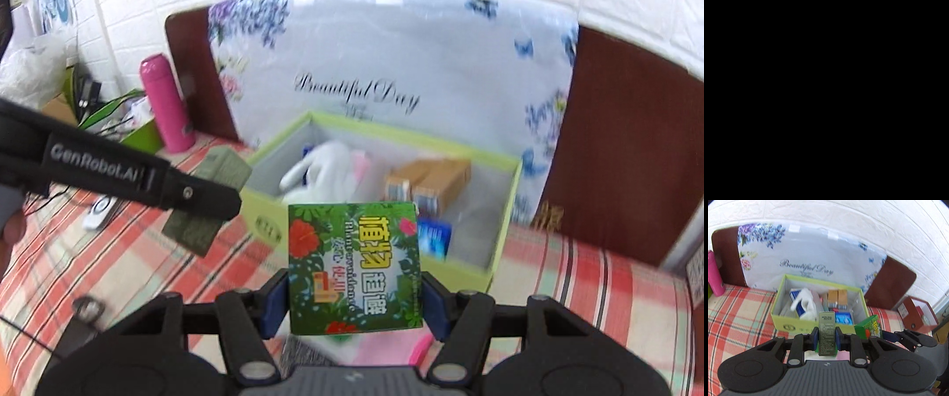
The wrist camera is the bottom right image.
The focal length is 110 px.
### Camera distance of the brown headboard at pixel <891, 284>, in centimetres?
38.5 centimetres

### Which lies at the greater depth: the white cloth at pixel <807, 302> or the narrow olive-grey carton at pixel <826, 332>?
the white cloth

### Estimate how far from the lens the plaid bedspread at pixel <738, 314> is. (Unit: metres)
0.289 metres

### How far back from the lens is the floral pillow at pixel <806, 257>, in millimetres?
300 millimetres

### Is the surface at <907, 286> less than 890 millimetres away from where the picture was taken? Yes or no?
yes

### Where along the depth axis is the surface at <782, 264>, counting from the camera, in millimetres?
312 millimetres

